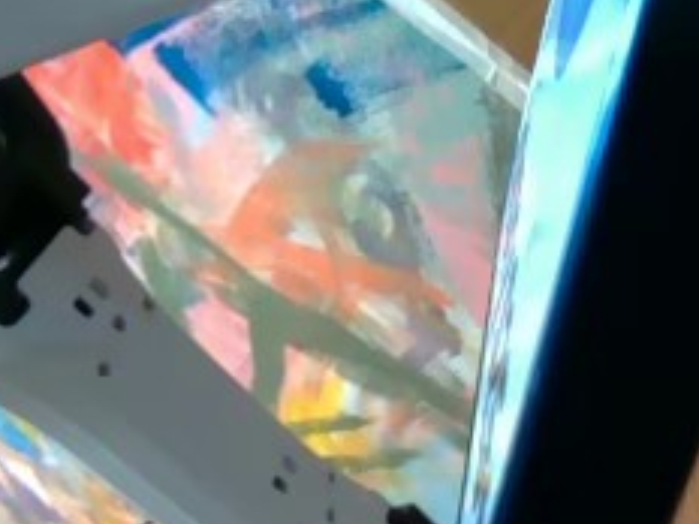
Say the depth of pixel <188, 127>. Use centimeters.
110.2cm, roughly.

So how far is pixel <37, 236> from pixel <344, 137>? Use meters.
Approximately 0.687m.

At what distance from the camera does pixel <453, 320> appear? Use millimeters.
Estimated at 1148mm.

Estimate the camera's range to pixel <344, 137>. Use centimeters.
It's 103.3cm away.

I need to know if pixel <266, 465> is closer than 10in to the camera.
No

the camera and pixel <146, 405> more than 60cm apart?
No

